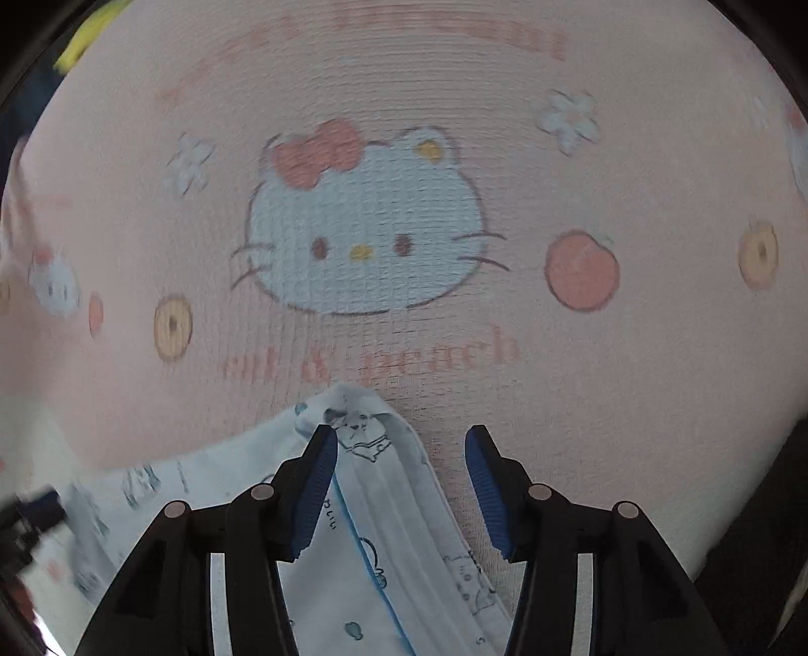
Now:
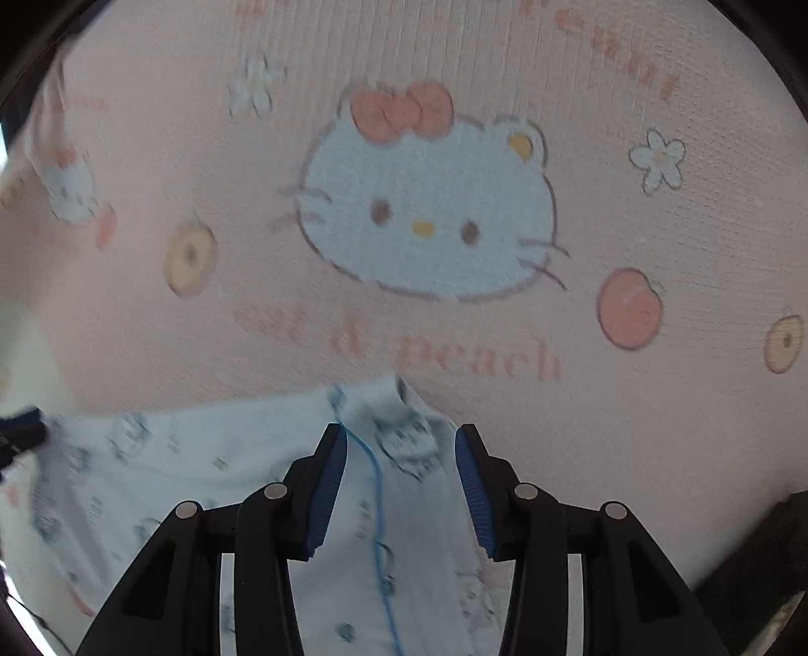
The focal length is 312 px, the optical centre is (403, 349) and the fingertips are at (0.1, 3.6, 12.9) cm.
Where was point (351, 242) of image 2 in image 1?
[300, 283]
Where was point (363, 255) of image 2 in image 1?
[314, 290]
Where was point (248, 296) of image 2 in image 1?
[224, 350]
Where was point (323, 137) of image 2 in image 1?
[256, 195]
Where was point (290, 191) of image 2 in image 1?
[240, 250]
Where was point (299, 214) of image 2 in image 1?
[252, 268]
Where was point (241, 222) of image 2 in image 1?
[201, 287]
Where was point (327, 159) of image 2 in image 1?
[264, 215]
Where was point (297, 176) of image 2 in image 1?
[242, 236]
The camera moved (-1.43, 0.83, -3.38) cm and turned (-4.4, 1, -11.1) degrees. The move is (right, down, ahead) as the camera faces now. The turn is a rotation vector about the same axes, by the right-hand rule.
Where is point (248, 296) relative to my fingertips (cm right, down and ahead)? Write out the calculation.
Match in image 1: (224, 350)
Lens distortion: too large to triangulate
Depth by eye ≈ 26.3 cm
Right of the camera ≈ -14.5 cm
Down from the camera ≈ -4.9 cm
Offset = (right, down, depth) − fingertips = (-14.5, -4.9, 26.3) − (0.1, 3.6, 12.9) = (-14.6, -8.5, 13.4) cm
Would closing now pinch that exact spot? no
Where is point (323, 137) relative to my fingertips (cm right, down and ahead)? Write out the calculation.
Match in image 1: (256, 195)
Lens distortion: too large to triangulate
Depth by eye ≈ 23.0 cm
Right of the camera ≈ -7.3 cm
Down from the camera ≈ -19.4 cm
Offset = (right, down, depth) − fingertips = (-7.3, -19.4, 23.0) − (0.1, 3.6, 12.9) = (-7.4, -23.0, 10.1) cm
Would closing now pinch that exact spot? no
